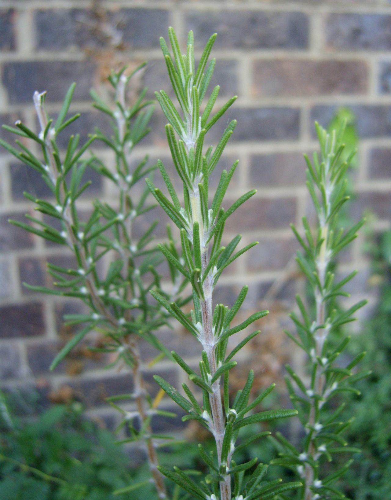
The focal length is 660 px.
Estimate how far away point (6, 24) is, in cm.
108.1
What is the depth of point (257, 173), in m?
1.192
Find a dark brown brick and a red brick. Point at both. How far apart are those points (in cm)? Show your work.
Dark brown brick: at (91, 33), depth ≈ 110.8 cm
Red brick: at (309, 78), depth ≈ 117.6 cm
Difference in the image plane ≈ 38.2 cm
Depth difference = 117.6 − 110.8 = 6.8 cm
Straight-line distance = √(difference in the image plane² + depth difference²) = √(38.2² + 6.8²) = 38.8 cm
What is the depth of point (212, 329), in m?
0.674
